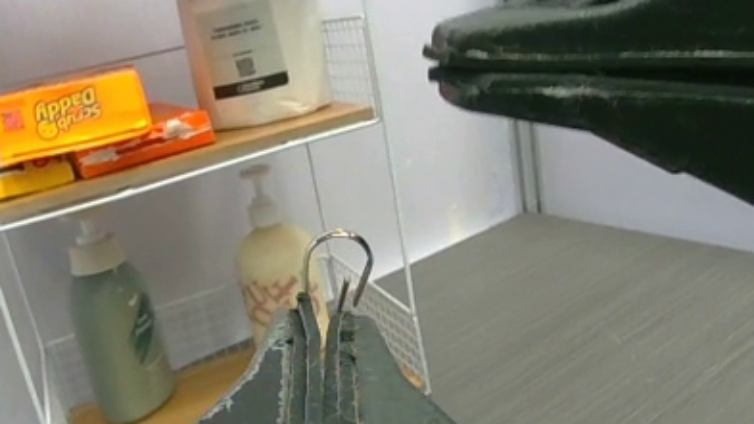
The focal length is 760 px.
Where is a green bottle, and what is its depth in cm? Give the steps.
Position in the image: (110, 304)
Edges: (73, 329), (152, 306)
Size in pixels = √((152 − 73)² + (329 − 306)²) = 82 px
Physical size ≈ 6.9 cm
Distance from the camera = focal length × physical size ÷ size in pixels = 760 × 6.9 ÷ 82 = 64.0 cm
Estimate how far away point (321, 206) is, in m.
0.886
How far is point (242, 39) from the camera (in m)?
0.573
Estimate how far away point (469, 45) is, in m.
0.119
